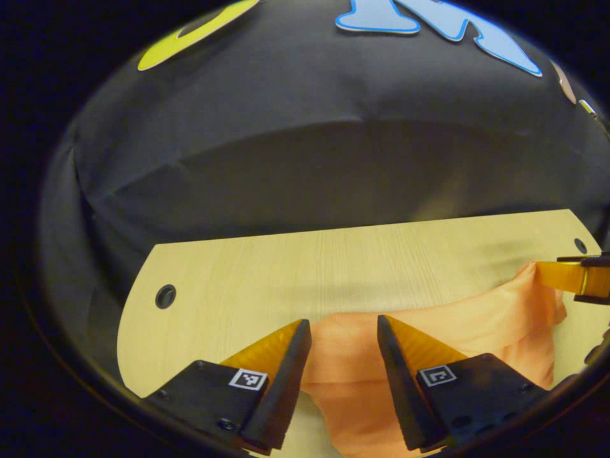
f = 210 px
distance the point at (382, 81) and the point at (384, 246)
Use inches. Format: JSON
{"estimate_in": 12}
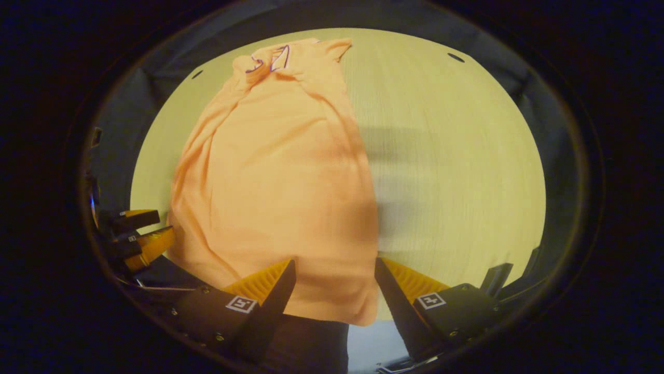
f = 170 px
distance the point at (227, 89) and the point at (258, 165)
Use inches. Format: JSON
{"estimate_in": 9}
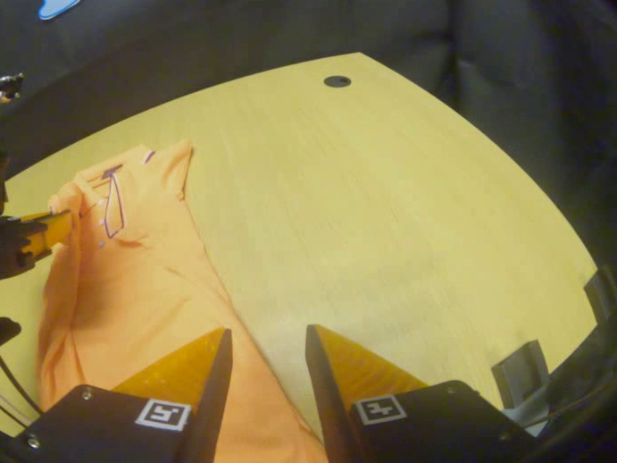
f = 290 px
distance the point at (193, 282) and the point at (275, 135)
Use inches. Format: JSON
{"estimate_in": 11}
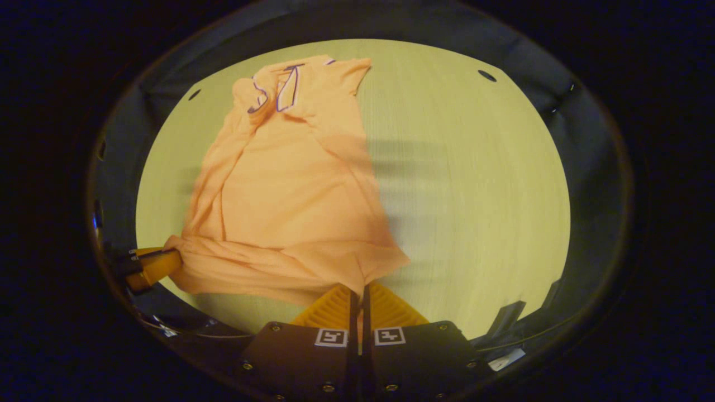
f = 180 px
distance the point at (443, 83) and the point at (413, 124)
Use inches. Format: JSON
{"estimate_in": 6}
